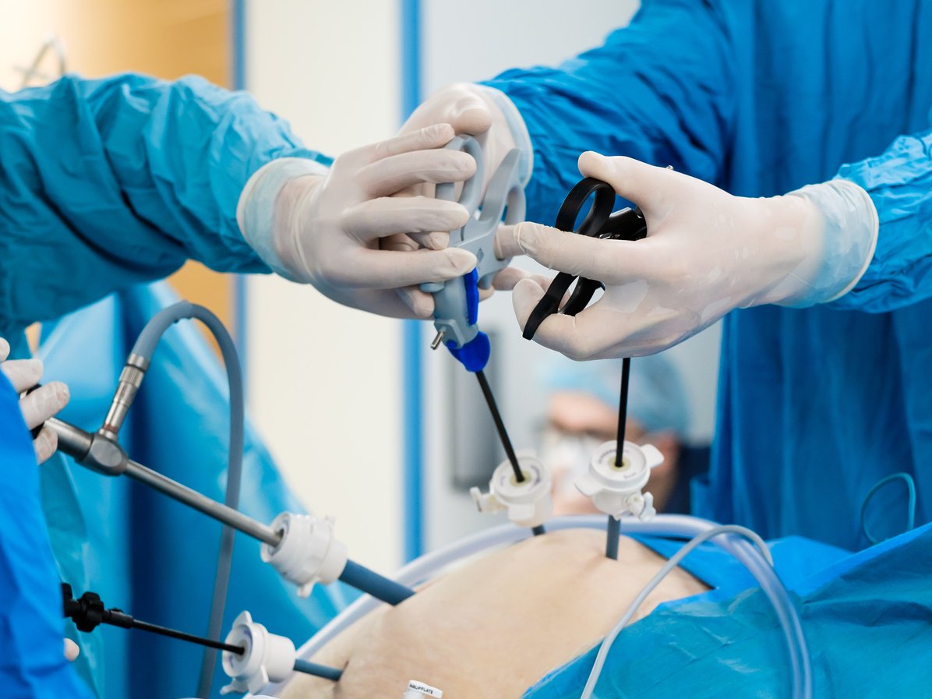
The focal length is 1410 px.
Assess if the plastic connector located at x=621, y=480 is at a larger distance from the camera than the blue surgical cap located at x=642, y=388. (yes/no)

no

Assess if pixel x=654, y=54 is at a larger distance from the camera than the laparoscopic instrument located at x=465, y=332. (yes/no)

yes

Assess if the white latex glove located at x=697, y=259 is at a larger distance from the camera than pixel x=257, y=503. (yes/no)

no

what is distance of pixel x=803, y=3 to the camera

101.5 centimeters

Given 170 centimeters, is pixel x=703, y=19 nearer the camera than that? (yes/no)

yes

